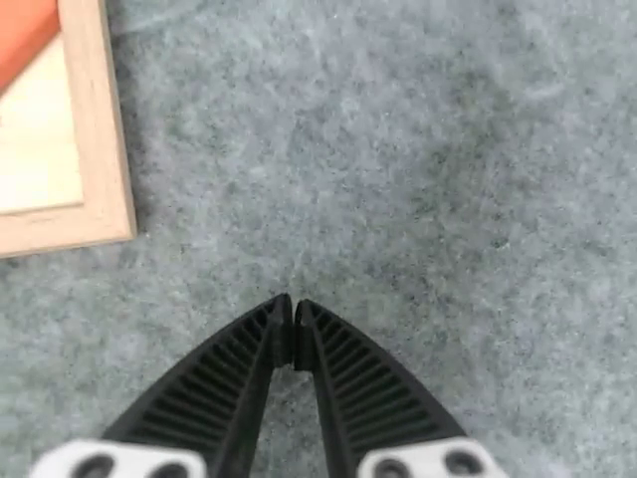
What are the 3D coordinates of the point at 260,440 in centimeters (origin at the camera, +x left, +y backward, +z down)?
(1.6, -13.1, 5.9)

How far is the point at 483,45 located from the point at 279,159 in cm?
8.0

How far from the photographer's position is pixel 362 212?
5.63 inches

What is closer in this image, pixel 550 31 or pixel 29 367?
pixel 29 367

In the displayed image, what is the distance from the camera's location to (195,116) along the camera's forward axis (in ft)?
0.45

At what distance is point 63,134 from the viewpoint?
0.13m

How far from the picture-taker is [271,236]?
0.452ft

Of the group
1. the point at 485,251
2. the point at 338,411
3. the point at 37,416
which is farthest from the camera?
the point at 485,251

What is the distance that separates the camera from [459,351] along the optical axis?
0.15 m

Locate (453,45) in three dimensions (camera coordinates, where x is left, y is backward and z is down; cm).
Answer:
(-4.6, -15.1, -6.3)

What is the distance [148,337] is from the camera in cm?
13.1

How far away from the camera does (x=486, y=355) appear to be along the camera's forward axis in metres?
0.15

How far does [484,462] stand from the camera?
0.240ft

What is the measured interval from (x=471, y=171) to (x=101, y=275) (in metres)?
0.12

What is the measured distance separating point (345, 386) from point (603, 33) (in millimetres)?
157

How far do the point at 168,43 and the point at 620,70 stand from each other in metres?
0.16

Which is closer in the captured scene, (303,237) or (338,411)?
(338,411)

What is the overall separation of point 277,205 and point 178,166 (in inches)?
1.23

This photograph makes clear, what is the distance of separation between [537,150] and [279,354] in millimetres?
111

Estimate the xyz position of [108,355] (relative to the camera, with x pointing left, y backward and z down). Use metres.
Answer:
(0.058, -0.129, 0.034)

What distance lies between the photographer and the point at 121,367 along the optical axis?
129 millimetres

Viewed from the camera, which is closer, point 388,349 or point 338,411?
point 338,411

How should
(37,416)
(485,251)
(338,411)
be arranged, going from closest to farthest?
1. (338,411)
2. (37,416)
3. (485,251)
